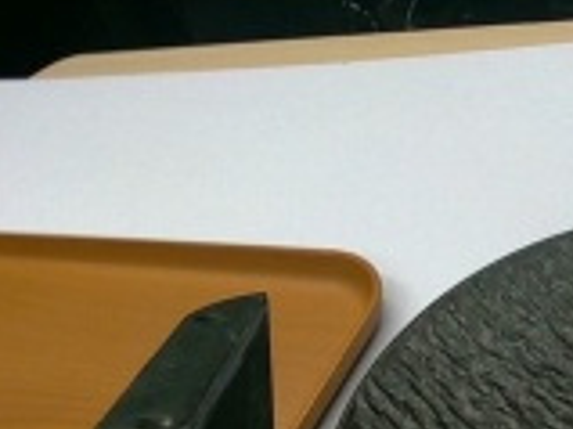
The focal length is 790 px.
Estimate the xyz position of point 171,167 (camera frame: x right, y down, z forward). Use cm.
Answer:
(-6.4, -2.6, 47.6)

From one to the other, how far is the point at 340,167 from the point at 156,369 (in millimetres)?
331

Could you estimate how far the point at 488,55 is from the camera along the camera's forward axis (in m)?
0.48

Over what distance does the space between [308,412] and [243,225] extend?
158 mm

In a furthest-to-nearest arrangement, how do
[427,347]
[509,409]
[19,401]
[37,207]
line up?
[37,207]
[19,401]
[427,347]
[509,409]

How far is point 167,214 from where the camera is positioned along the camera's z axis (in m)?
0.42

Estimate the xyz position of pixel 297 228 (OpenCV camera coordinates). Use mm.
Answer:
(6, 7, 371)

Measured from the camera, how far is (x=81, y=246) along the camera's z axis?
401 millimetres

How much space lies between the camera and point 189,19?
1.79 metres

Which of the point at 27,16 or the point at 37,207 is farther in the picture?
the point at 27,16

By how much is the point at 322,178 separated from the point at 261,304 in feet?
1.01

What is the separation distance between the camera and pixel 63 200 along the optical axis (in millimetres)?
485

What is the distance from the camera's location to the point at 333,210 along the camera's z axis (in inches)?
14.70

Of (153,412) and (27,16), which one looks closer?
(153,412)

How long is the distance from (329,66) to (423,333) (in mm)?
327

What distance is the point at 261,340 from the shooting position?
0.09m

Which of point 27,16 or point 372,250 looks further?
point 27,16

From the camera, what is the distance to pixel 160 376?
8.2cm

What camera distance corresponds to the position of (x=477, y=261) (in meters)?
0.30

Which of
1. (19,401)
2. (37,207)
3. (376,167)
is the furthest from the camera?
(37,207)

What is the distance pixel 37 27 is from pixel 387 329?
1471 mm

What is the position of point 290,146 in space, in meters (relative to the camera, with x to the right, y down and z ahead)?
(0.004, -0.037, 0.452)

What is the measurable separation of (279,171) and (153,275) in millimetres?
97
